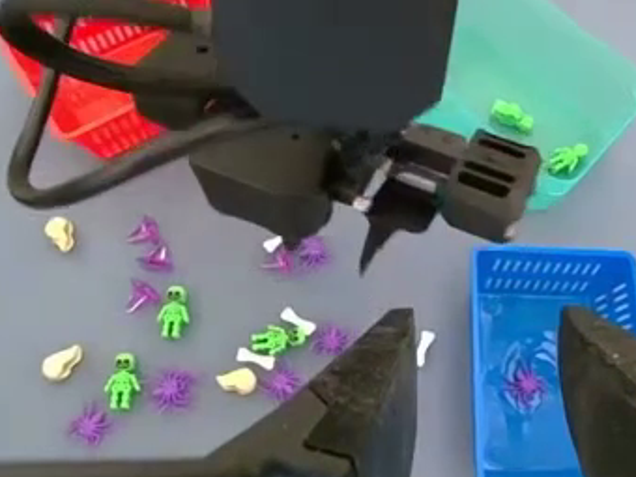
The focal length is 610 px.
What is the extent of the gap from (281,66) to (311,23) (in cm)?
1.4

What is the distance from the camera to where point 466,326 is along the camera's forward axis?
1.383 ft

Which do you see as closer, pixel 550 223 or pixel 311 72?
pixel 311 72

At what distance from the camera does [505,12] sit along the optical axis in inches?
19.79

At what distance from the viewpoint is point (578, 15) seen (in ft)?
1.736

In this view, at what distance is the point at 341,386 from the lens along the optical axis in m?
0.074

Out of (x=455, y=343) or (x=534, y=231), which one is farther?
(x=534, y=231)

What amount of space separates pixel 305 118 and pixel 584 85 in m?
0.399

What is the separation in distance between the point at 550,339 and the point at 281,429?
0.390 m

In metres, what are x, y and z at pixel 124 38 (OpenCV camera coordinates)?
(-0.154, -0.164, 0.532)

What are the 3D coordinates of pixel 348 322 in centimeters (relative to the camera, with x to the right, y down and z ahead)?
(2.3, 5.8, 42.7)

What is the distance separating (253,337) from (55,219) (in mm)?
160

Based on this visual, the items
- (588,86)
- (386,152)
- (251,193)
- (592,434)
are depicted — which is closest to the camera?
(592,434)

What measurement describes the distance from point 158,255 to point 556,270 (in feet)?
0.906

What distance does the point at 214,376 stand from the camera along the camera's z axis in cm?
41.8

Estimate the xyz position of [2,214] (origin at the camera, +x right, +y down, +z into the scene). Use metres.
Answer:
(-0.217, -0.017, 0.471)

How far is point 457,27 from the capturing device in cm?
53.0

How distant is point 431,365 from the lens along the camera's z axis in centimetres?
41.2

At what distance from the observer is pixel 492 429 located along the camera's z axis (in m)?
0.391

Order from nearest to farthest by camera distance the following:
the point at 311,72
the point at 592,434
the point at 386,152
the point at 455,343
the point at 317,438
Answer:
the point at 317,438 → the point at 592,434 → the point at 311,72 → the point at 386,152 → the point at 455,343

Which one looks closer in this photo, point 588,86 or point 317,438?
point 317,438

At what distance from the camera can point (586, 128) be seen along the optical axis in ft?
1.583

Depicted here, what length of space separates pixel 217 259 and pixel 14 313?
13.4 centimetres
